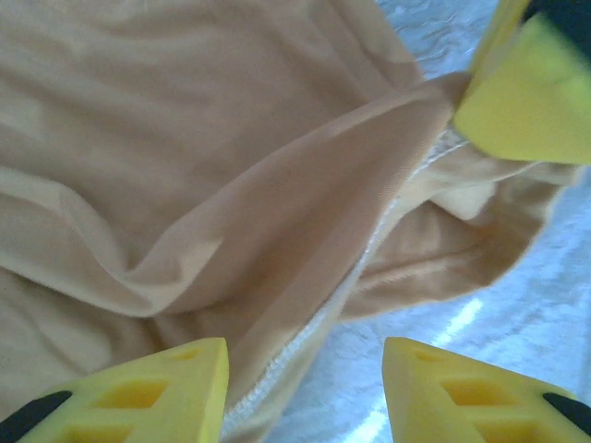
lateral/vertical alignment correction for the cloth @ (223, 170)
[cm] Return JSON. Count right and up as positive.
Answer: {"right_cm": -3.5, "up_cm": 2.4}
fingertips to the cloth @ (223, 170), forward component along the gripper's pointing direction only in cm? Return JSON.
Answer: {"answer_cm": 8.1}
